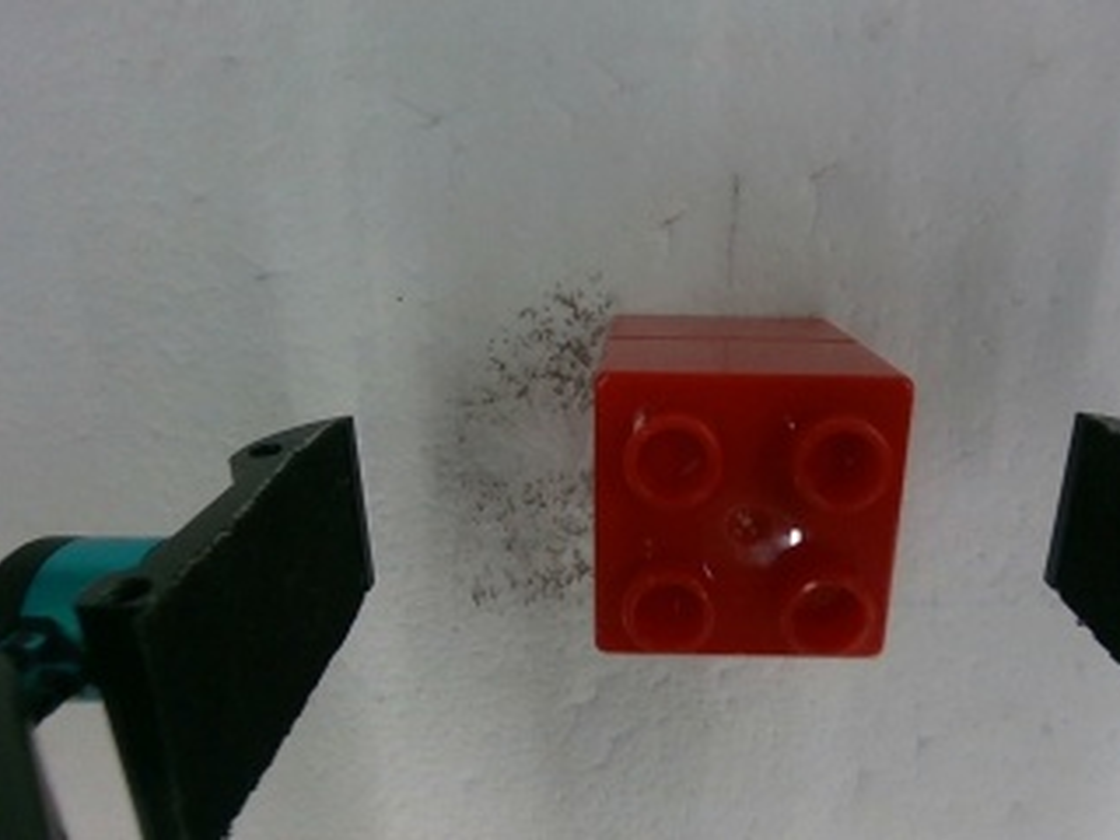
### Across, is the red four-stud brick bigger than 5 cm?
Nope.

